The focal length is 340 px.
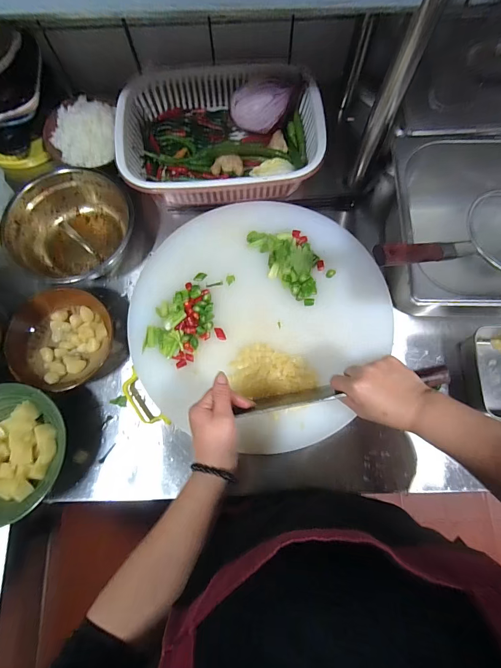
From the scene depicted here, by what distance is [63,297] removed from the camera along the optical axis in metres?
0.548

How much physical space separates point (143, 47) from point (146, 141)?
0.150 m

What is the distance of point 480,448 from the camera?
0.318 metres

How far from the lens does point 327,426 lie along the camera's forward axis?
49.1cm

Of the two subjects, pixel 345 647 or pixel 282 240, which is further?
pixel 282 240

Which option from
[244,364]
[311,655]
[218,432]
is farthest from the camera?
[244,364]

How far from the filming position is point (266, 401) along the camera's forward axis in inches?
19.30

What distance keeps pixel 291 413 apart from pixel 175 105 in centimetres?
59.1

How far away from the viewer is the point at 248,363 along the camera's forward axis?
0.511 m

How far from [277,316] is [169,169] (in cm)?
34.2

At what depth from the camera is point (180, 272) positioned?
0.549m

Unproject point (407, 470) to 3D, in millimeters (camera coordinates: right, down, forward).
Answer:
(234, 204, 501)

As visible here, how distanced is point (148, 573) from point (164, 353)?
0.287 m

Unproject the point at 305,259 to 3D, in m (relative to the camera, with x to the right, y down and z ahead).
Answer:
(0.087, -0.118, 0.531)

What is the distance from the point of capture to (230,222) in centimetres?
58.0

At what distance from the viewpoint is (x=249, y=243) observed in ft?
1.864

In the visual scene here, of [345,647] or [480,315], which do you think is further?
[480,315]

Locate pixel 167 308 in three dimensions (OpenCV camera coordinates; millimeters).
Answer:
(-131, -40, 532)

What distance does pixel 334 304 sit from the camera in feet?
1.757

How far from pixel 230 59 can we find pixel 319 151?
27.2cm

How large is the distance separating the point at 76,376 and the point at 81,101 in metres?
0.480

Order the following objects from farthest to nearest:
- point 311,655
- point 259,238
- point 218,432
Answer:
1. point 259,238
2. point 218,432
3. point 311,655
